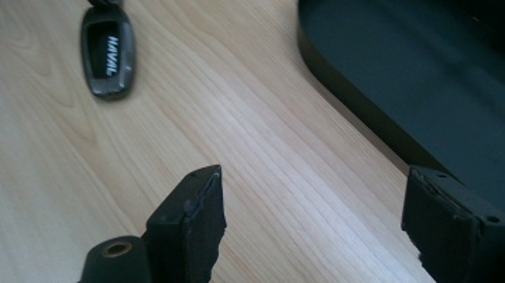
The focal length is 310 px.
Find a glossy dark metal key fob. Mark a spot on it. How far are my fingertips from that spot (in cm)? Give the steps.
Where the fingertips would meet: pixel (311, 192), depth ≈ 11.2 cm
Glossy dark metal key fob: pixel (107, 48), depth ≈ 24.1 cm
Forward = object depth - fingertip depth = 24.1 - 11.2 = 12.9 cm
Right of the fingertips ≈ -15.1 cm
Down from the fingertips ≈ -10.5 cm
Straight-line distance = √(forward² + right² + down²) = √(12.9² + (-15.1)² + (-10.5)²) = 22.5 cm
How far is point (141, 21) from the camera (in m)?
0.269
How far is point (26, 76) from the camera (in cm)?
24.8
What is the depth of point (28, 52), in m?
0.256
